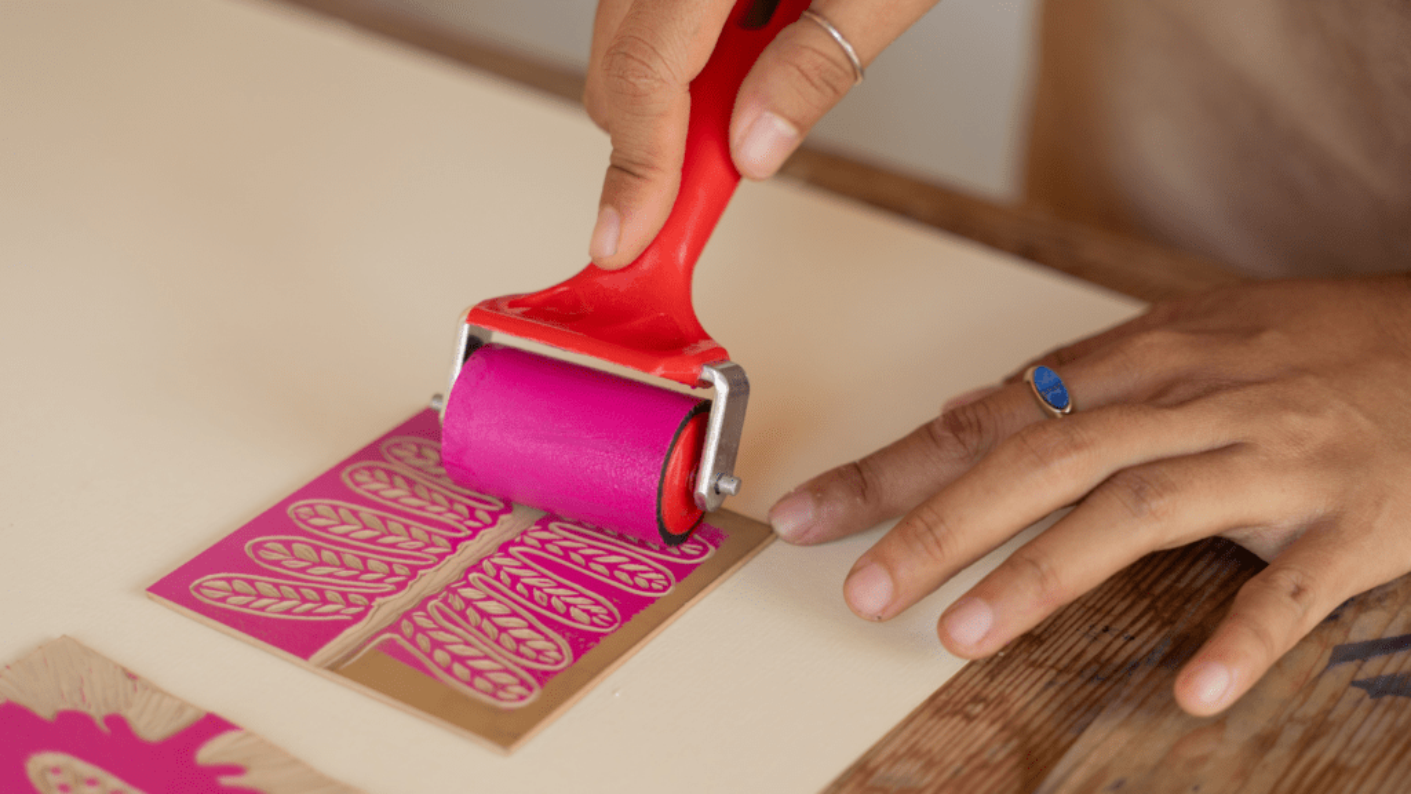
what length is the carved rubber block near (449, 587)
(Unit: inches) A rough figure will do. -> 5 inches
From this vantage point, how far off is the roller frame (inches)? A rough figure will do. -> 16 inches
